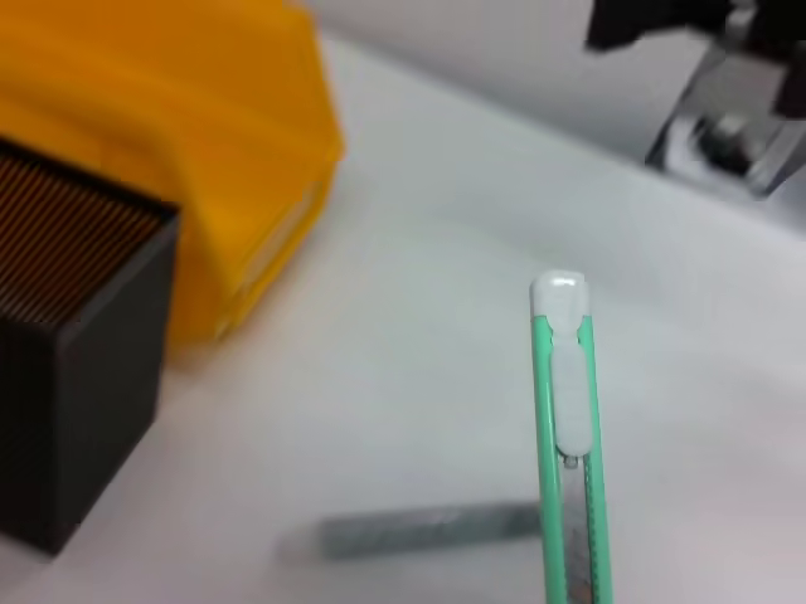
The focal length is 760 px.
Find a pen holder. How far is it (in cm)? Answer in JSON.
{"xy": [63, 327], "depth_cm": 20.5}
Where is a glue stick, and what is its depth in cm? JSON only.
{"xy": [428, 529], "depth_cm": 30.7}
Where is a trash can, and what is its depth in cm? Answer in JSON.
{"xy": [165, 164], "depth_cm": 27.7}
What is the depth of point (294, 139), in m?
0.400
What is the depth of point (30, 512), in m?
0.256
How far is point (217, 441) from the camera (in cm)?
32.4
